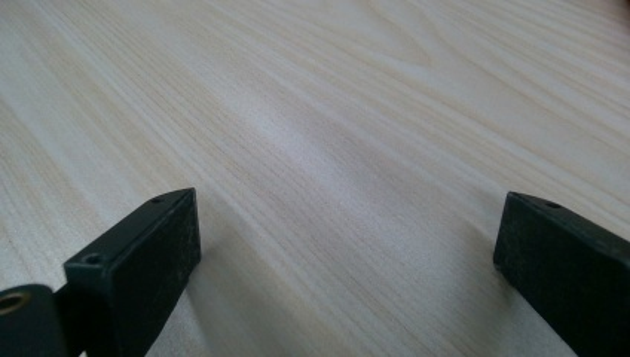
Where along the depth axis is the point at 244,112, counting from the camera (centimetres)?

About 12.5 centimetres

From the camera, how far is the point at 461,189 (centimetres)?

About 10.9 centimetres

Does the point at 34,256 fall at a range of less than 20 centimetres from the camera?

Yes

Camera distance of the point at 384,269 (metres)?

About 0.097 metres

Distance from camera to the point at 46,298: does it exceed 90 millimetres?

No

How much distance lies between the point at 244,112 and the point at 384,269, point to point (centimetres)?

About 7.7 centimetres

